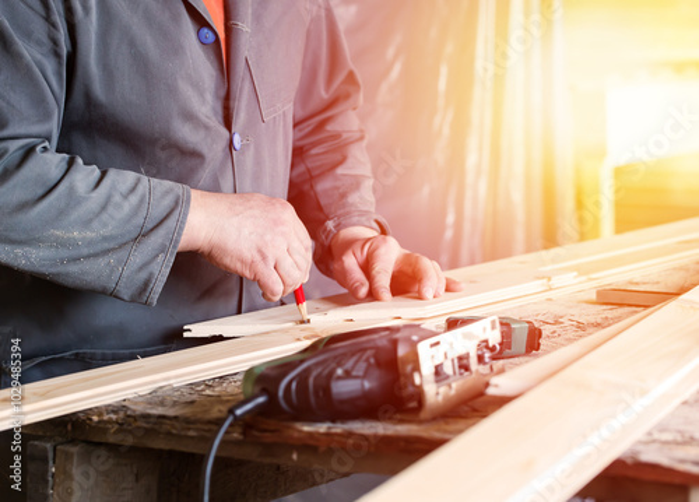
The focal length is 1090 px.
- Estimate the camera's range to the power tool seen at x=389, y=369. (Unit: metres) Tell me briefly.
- Roughly 0.85m.
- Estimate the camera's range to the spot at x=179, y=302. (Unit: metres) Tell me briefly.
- Roughly 1.27m.
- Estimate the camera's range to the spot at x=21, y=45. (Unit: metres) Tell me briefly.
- Roughly 1.07m.
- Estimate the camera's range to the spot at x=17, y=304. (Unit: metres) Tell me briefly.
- Roughly 1.21m.
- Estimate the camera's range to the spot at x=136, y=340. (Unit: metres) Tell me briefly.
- Roughly 1.24m.
